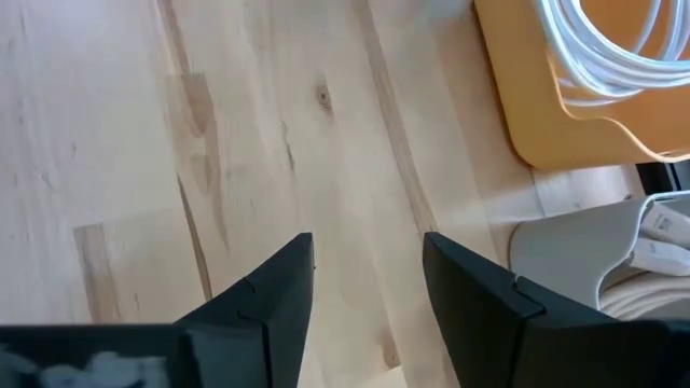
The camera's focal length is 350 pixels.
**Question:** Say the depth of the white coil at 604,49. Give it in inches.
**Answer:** About 7.7 inches.

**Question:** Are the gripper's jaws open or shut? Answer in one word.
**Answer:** Open

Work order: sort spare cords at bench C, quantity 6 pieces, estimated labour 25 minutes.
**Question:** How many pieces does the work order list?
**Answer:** 6 pieces

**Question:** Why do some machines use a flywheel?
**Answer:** A flywheel stores rotational energy and helps keep the machine's speed steady.

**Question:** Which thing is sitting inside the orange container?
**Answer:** A coiled white cable is in the orange container.

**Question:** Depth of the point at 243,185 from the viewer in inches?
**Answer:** About 6.9 inches.

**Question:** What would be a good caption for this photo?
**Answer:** A black gripper hovers over a light wooden surface beside two bins of cables.

